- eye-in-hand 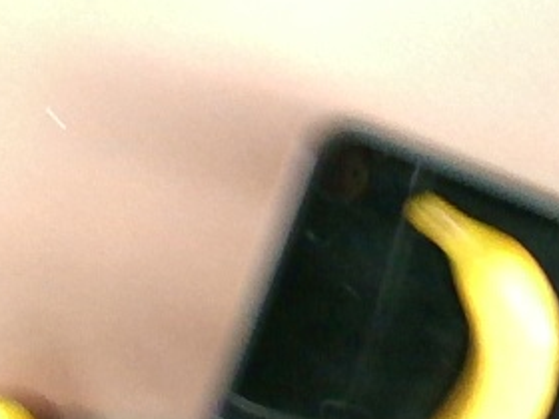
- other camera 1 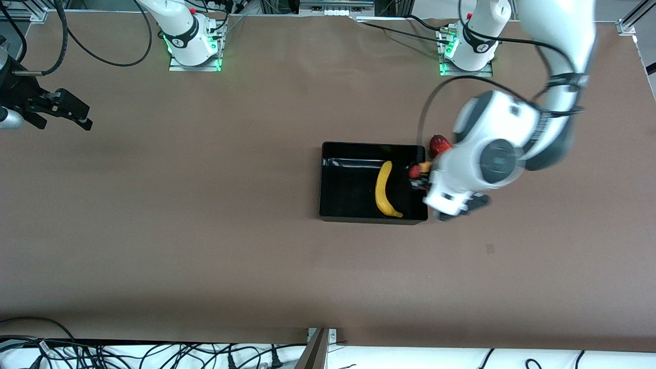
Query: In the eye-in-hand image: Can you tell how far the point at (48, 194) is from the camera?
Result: 370 mm
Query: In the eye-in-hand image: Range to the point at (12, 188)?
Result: 371 mm
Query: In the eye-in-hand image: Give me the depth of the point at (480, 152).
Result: 351 mm
